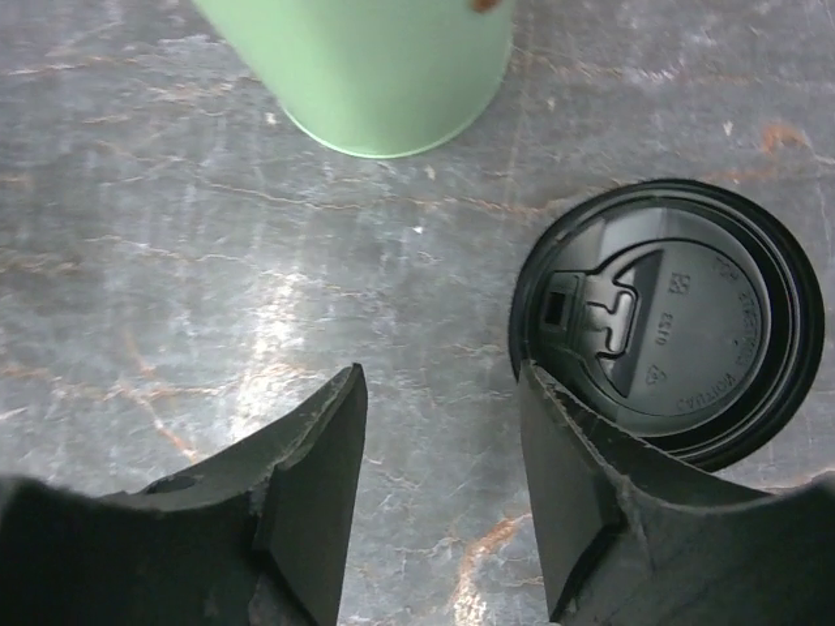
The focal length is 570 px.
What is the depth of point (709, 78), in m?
0.231
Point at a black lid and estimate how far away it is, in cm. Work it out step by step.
Location: (667, 305)
Edges: (540, 241), (813, 379)
Span in pixels = √((813 − 540)² + (379 − 241)²) = 306 px
True span ≈ 9.2 cm
Distance from the camera = focal length × true span ÷ span in pixels = 570 × 9.2 ÷ 306 = 17.1 cm
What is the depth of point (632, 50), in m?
0.233
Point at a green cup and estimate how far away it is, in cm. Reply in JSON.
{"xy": [379, 71], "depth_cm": 16.4}
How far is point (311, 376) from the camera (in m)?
0.235
